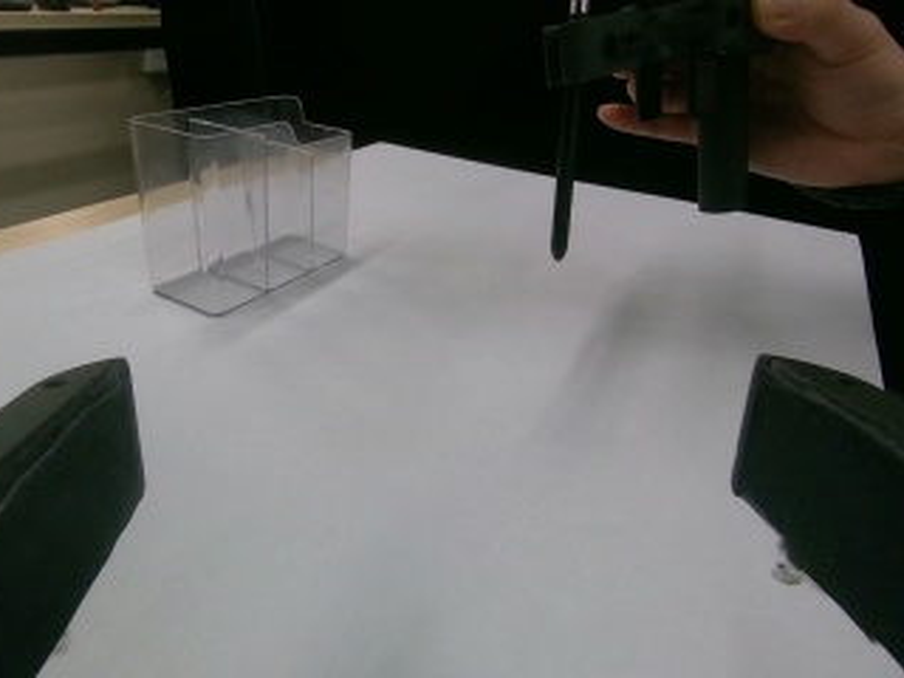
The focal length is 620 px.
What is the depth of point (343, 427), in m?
0.269
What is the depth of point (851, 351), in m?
0.363
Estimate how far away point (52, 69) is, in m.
1.476
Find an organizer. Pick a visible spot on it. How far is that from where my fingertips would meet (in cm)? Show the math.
Where the fingertips would meet: at (428, 380), depth ≈ 11.4 cm
Organizer: at (241, 168), depth ≈ 32.1 cm
Forward = object depth - fingertip depth = 32.1 - 11.4 = 20.7 cm
Right of the fingertips ≈ -8.0 cm
Down from the fingertips ≈ -9.7 cm
Distance = √(forward² + right² + down²) = √(20.7² + (-8.0)² + (-9.7)²) = 24.2 cm
